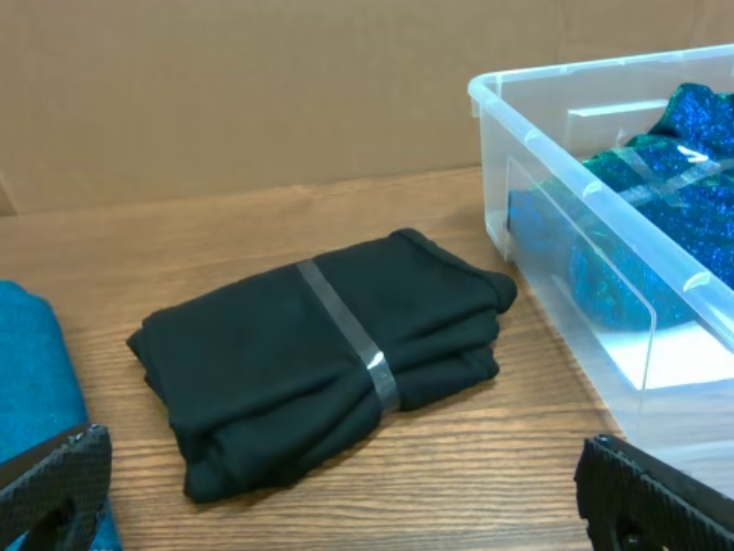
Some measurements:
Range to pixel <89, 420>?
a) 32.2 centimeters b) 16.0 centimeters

a)

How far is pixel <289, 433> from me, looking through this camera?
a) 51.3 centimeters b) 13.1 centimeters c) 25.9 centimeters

c)

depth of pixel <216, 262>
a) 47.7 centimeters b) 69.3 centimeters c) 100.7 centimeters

a)

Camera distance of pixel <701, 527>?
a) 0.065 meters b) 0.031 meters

a)

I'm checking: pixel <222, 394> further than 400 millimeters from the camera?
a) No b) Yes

a)

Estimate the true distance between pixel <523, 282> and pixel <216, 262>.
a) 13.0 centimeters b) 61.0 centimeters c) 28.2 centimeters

c)

